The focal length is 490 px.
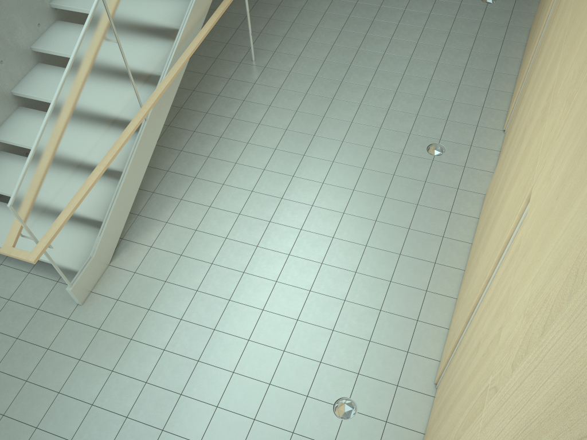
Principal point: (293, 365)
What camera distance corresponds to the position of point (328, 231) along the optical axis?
463 cm

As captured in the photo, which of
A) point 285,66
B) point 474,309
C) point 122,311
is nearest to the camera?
point 474,309

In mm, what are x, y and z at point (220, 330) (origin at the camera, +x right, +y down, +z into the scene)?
(-624, -305, 4193)

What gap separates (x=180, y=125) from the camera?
544 centimetres

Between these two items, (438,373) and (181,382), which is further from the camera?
(181,382)

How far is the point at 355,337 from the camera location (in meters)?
4.10

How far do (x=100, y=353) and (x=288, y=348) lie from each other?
1.61 metres

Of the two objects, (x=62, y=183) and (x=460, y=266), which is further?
(x=460, y=266)

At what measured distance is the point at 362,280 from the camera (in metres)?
4.36

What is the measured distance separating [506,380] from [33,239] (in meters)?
3.56

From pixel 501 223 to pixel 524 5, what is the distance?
540 cm

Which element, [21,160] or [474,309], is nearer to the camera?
[474,309]

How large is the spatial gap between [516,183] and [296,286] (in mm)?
2114

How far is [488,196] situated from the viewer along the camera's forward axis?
4.34 meters

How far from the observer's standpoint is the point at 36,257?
3552 millimetres

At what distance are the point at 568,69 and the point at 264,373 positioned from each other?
2722 millimetres

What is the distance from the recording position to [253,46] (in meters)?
5.77

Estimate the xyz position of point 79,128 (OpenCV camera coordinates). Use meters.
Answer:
(-1.66, -1.84, 3.78)

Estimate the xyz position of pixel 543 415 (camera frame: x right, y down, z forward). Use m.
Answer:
(0.51, 0.10, 0.99)

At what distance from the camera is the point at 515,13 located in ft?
20.0

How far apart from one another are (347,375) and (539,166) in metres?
2.19

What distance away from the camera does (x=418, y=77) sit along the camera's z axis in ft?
18.4

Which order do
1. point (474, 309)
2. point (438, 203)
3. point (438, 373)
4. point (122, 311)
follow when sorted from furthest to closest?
point (438, 203), point (122, 311), point (438, 373), point (474, 309)
